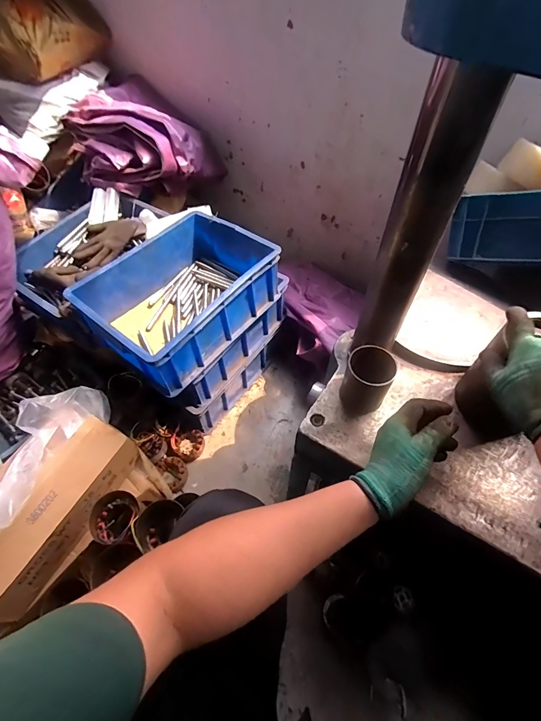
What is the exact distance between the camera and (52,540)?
2.175 feet

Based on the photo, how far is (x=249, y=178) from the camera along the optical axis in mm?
1185

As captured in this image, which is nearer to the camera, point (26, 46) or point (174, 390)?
point (174, 390)

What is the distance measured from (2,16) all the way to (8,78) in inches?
5.41

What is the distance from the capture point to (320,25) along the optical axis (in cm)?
80.6

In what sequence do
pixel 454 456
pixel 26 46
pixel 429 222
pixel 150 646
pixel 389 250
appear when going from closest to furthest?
pixel 150 646, pixel 429 222, pixel 389 250, pixel 454 456, pixel 26 46

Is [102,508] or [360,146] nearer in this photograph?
[102,508]

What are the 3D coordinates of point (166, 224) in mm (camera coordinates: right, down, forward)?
(-263, -342, 888)

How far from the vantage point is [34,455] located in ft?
2.312

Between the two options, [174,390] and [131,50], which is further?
[131,50]

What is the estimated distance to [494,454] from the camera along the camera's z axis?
0.511 m

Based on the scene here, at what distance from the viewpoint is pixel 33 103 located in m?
1.033

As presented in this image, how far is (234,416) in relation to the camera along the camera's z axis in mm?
1027

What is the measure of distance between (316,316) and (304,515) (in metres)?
0.671

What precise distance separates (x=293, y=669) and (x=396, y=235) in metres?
0.843

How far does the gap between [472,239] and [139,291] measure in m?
0.735

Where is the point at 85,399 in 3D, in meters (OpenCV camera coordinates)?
(-0.405, 0.085, 0.767)

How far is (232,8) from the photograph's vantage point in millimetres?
881

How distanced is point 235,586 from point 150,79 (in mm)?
1361

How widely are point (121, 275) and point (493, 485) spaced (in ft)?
2.692

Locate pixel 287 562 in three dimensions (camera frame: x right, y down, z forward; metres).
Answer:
(0.017, 0.201, 0.349)

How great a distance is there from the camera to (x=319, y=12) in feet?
2.594

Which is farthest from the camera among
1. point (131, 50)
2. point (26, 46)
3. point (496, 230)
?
point (131, 50)
